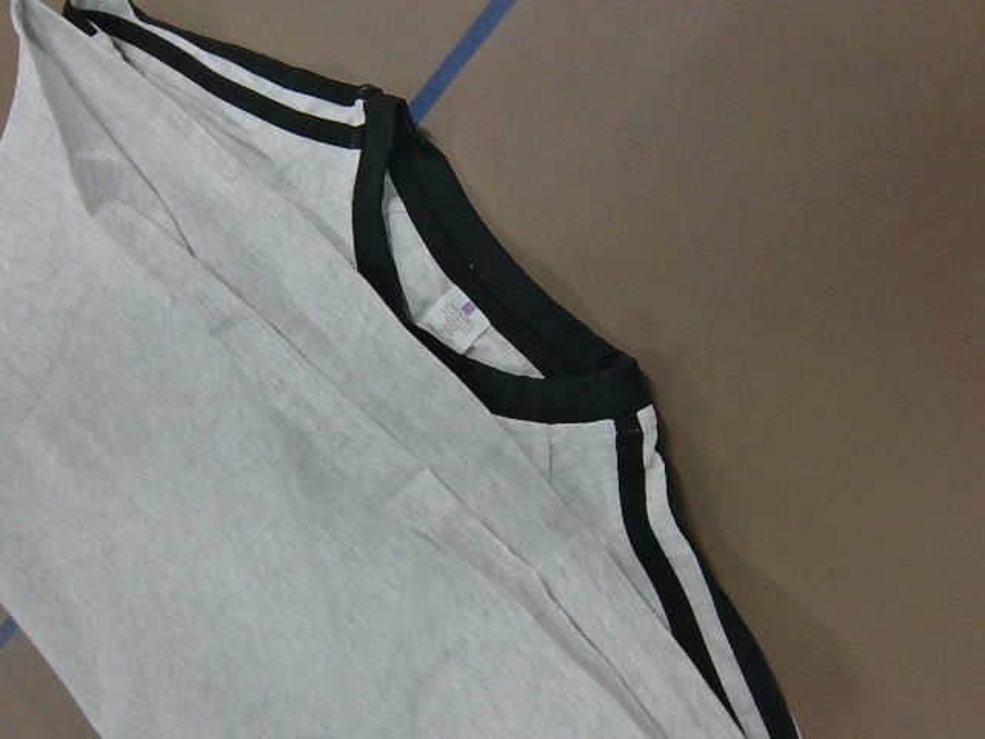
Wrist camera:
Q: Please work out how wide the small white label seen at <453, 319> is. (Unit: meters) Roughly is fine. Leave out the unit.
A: 0.03
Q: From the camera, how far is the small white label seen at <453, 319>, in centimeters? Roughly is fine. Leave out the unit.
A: 33
